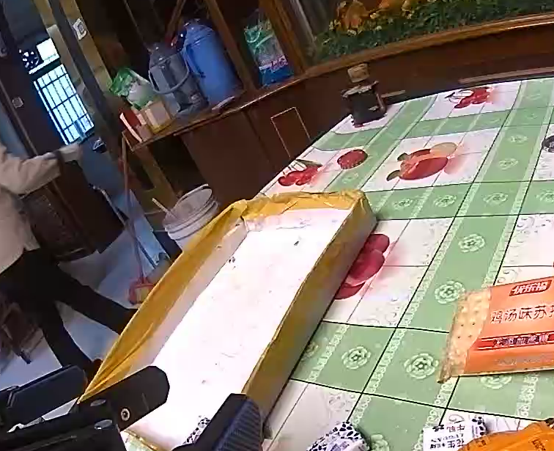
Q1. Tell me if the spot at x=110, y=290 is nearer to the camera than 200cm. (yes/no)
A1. no

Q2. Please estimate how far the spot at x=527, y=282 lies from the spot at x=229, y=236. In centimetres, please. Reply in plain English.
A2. About 36cm.

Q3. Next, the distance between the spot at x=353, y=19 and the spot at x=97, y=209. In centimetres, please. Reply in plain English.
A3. Around 298cm.

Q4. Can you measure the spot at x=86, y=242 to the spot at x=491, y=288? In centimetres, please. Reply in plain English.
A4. Close to 387cm.

